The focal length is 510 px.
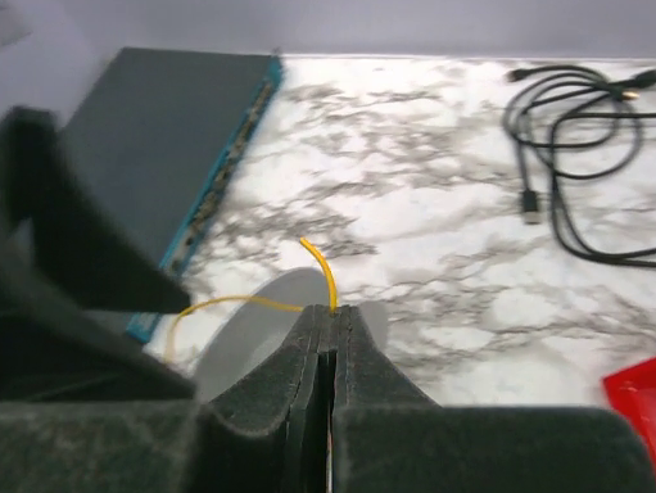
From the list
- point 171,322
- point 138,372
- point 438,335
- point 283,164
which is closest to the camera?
point 138,372

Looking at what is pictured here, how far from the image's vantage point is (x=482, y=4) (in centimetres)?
65.1

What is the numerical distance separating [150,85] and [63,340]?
27.03 inches

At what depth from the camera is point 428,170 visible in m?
0.636

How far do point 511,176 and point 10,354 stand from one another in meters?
0.550

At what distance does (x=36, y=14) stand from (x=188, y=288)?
21.31 inches

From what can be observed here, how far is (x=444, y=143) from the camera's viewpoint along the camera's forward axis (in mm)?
650

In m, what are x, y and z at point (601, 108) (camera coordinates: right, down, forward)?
(0.343, -0.173, 0.613)

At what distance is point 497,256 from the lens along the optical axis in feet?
1.818

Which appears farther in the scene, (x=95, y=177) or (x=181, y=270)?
(x=95, y=177)

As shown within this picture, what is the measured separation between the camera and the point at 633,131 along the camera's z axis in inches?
23.10

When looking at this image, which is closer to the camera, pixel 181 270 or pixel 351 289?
pixel 351 289

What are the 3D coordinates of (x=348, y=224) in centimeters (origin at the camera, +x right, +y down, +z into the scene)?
(2.6, -2.8, 62.5)

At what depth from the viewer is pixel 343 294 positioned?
579mm

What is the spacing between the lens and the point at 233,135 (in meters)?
0.692

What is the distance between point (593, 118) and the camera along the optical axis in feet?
2.000

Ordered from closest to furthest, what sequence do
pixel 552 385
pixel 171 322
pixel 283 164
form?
1. pixel 552 385
2. pixel 171 322
3. pixel 283 164

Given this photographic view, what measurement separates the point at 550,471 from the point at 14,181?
253mm

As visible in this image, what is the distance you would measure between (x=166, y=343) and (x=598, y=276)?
0.492 m

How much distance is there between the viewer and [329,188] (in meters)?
0.660

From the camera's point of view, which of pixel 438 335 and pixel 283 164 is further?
pixel 283 164

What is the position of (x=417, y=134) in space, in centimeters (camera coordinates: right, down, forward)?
(12.0, -15.0, 66.9)

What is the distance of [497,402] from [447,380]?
52 mm
